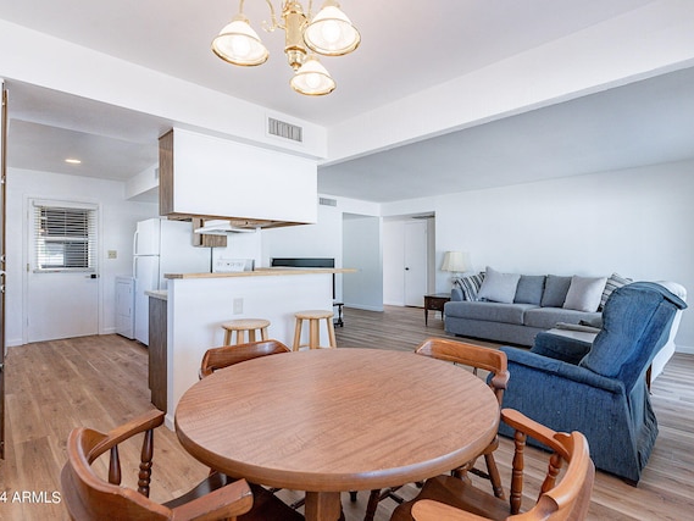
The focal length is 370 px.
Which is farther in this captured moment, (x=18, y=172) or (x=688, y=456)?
(x=18, y=172)

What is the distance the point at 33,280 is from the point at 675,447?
280 inches

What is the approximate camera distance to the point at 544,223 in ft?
18.3

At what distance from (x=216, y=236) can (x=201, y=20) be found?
3658mm

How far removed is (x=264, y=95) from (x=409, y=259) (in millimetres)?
6242

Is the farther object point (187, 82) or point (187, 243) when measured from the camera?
point (187, 243)

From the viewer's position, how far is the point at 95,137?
3.78 meters

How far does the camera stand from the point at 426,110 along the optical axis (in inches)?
105

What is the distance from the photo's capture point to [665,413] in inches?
105

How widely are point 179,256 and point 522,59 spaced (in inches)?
178

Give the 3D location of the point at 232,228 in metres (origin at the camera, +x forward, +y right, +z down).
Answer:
(3.92, -1.20, -0.33)

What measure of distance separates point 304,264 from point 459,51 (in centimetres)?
452

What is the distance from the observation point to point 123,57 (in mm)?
2324

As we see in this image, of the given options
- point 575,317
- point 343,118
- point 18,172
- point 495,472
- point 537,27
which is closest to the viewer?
point 495,472

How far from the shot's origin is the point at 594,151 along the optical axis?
4.02 m

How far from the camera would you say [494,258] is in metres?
6.17

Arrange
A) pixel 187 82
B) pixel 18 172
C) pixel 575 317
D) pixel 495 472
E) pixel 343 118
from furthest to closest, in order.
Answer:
pixel 18 172 > pixel 575 317 > pixel 343 118 > pixel 187 82 > pixel 495 472

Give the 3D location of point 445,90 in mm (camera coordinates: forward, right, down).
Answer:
(2551, 697, -1190)

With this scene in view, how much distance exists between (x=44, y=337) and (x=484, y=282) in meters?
6.42

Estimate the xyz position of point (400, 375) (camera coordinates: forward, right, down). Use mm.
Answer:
(1402, 208, 440)

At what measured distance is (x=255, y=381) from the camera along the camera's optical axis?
1323 mm

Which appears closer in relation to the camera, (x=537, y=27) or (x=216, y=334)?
(x=537, y=27)

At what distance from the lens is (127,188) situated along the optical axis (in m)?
5.88
